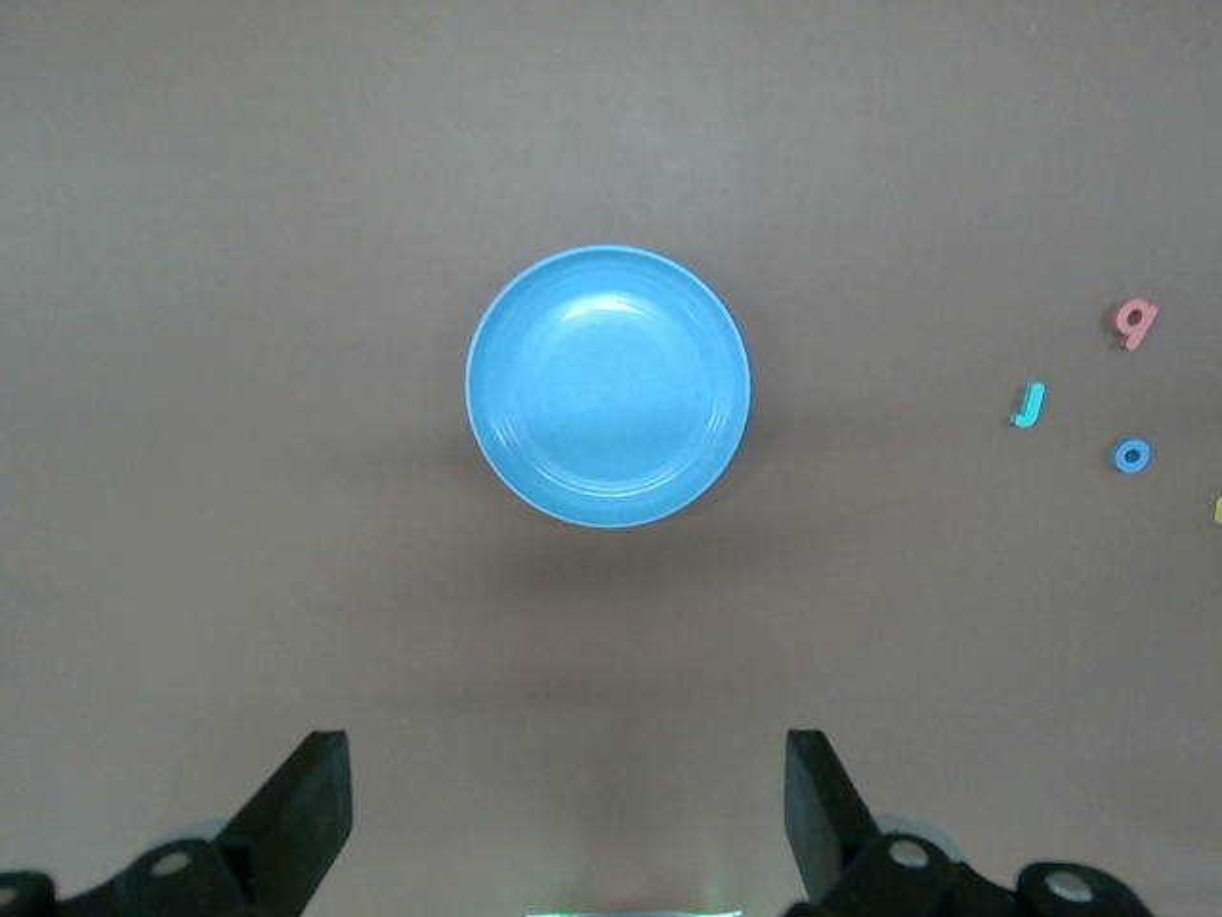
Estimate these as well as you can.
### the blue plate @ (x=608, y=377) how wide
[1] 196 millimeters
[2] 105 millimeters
[1]

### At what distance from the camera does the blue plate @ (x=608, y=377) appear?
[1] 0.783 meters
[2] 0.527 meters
[2]

